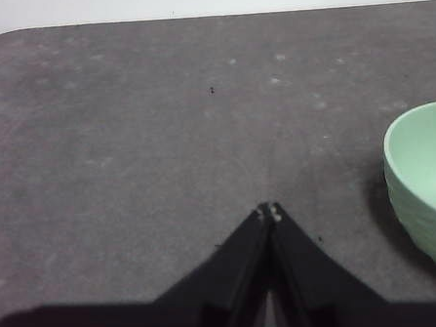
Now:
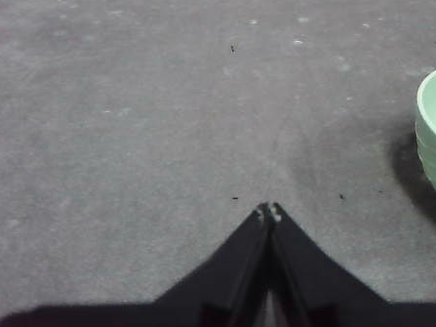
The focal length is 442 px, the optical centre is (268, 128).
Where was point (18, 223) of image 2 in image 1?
[4, 283]
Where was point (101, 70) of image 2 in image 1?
[84, 119]
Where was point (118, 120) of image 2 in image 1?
[101, 170]
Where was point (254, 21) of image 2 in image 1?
[232, 61]
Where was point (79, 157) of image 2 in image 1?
[63, 211]
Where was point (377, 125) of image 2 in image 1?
[353, 163]
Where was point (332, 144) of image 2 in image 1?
[310, 185]
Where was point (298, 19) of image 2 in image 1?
[275, 56]
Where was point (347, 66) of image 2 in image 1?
[323, 104]
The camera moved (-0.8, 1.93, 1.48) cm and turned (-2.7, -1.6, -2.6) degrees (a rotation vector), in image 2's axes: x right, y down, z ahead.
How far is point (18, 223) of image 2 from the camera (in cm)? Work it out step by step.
Same point in image 1: (4, 283)
Lens distortion: small
Corrected for the turn = (4, 283) rotated by (2.7, 1.6, 2.6) degrees = (18, 246)
Shift in y = 246 - 223 = 23 px
Pixels from centre = 246 - 128 = 118 px
Depth = (focal length * move down - pixels from centre * move ahead) / shift = (442 * 1.93 - 118 * 1.48) / 23 = (853.06 - 174.64) / 23 = 678.42 / 23 = 29.5 cm
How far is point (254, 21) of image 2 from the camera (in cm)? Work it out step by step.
Same point in image 1: (232, 61)
Lens distortion: small
Corrected for the turn = (232, 61) rotated by (2.7, 1.6, 2.6) degrees = (248, 38)
Shift in y = 38 - 21 = 17 px
Pixels from centre = 38 - 128 = -90 px
Depth = (focal length * move down - pixels from centre * move ahead) / shift = (442 * 1.93 - (-90) * 1.48) / 17 = (853.06 - (-133.2)) / 17 = 986.26 / 17 = 58.0 cm
